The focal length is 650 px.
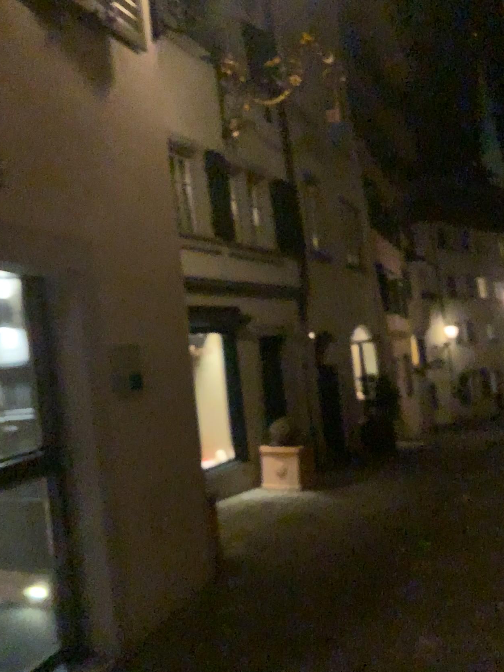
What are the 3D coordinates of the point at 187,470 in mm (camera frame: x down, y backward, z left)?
(916, -4443, 438)

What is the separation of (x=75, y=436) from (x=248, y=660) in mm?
1509

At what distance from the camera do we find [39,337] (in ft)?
12.1

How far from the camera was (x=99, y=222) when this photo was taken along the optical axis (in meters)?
3.72

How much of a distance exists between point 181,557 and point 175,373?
1210 mm

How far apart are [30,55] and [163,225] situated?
61.7 inches

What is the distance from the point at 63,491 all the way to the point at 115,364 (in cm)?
75

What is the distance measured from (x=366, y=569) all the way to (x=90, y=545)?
2264 millimetres

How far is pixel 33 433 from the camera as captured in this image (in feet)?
11.9

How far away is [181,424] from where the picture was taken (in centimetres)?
439

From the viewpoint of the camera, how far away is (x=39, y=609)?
4.43 metres

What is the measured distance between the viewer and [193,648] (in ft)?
11.9

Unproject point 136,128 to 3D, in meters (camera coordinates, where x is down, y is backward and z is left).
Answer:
(-1.36, -4.30, 0.76)

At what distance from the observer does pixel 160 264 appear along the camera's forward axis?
4.47m

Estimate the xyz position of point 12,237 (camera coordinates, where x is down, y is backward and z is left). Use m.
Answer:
(-0.44, -2.94, 1.08)

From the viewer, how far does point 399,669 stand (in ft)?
10.7

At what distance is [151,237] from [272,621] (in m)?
2.56

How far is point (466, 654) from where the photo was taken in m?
3.36
